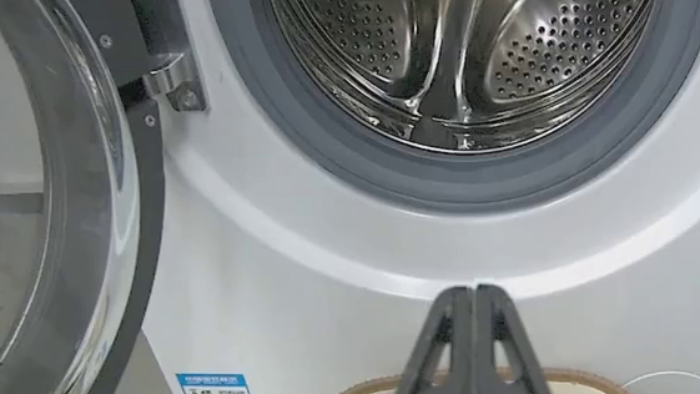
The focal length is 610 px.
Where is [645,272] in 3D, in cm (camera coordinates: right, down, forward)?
(24.0, 6.1, 46.4)

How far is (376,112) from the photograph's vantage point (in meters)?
0.52

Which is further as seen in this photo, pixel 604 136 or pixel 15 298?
pixel 604 136

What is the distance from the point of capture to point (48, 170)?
1.162 feet

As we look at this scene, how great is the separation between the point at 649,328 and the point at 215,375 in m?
0.42

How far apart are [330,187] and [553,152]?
18.1cm

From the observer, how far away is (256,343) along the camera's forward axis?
1.922 ft

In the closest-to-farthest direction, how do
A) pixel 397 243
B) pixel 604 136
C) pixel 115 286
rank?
pixel 115 286 < pixel 604 136 < pixel 397 243

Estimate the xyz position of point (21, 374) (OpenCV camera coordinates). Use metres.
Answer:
(-0.169, 0.094, 0.348)

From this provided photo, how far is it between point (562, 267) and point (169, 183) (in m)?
0.32

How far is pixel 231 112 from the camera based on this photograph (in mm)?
495

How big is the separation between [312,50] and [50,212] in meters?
0.23

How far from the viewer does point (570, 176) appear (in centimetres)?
45.8

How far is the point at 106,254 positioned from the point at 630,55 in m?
0.36

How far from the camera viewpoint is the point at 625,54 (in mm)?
433

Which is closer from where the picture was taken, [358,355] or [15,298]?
[15,298]

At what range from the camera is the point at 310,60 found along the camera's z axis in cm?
49.6

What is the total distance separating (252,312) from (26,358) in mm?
228

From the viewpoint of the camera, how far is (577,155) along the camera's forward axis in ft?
1.47

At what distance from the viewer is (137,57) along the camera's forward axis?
1.439 ft

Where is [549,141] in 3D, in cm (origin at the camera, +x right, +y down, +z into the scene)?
(15.4, -4.4, 46.7)

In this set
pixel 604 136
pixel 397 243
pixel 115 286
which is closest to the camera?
pixel 115 286

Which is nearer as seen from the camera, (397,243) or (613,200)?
(613,200)
